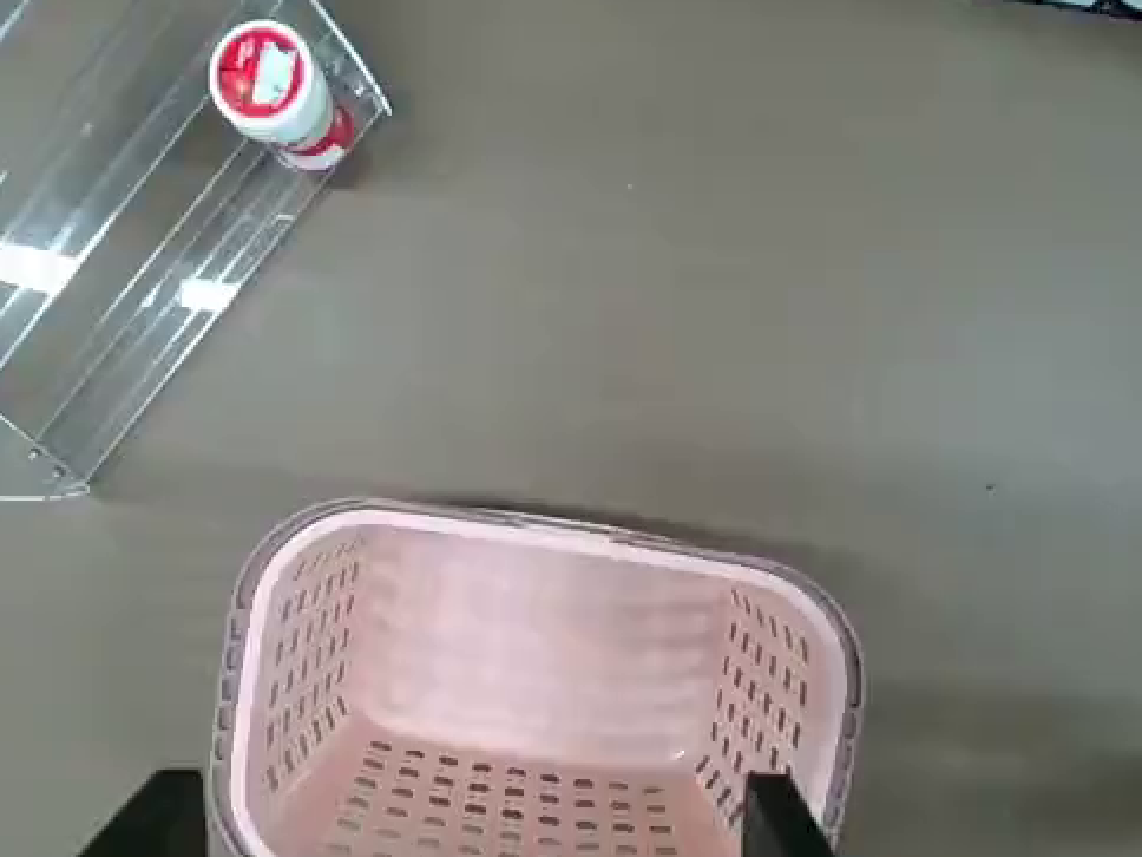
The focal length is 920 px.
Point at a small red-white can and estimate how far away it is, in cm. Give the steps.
Pixel: (270, 86)
Edges: (233, 28), (318, 168)
Apparent size = sqrt((318 - 233)^2 + (168 - 28)^2) = 164 px
Actual size: about 8.5 cm
Depth = focal length * actual size / apparent size = 920 * 8.5 / 164 = 47.7 cm
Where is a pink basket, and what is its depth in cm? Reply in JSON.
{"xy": [506, 718], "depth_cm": 60.6}
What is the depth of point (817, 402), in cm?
58.7
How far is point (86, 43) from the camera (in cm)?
56.3
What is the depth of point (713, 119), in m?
0.57
